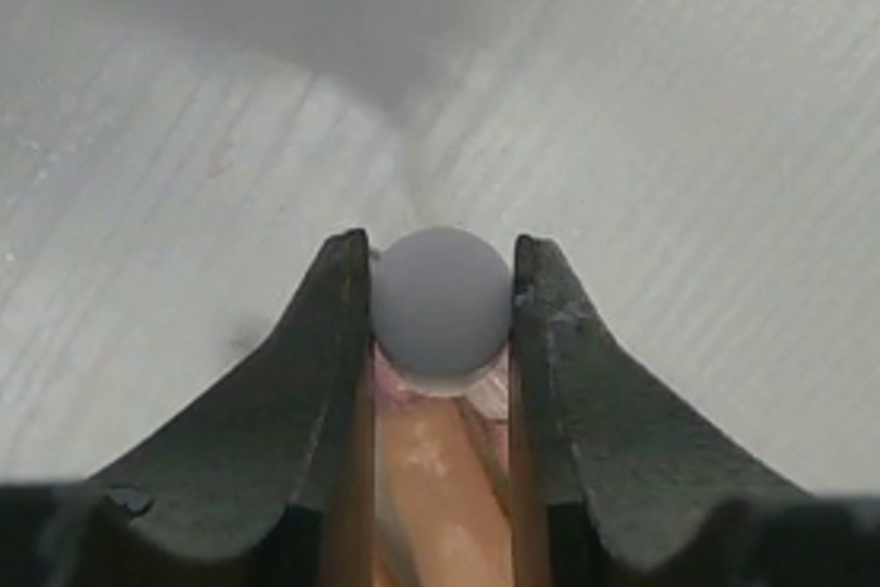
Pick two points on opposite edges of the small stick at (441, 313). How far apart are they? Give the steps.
Real span ≈ 1.8 cm
Opposite edges: (441, 226), (441, 391)
Apparent span = 391 - 226 = 165 px
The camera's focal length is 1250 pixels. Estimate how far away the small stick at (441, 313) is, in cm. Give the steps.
Distance from the camera = focal length × real span / apparent span = 1250 × 1.8 / 165 = 13.6 cm
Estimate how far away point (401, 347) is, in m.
0.131
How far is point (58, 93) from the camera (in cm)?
16.5
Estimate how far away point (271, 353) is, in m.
0.105
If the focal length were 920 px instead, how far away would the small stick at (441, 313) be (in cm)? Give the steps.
Distance from the camera = focal length × real span / apparent span = 920 × 1.8 / 165 = 10.0 cm
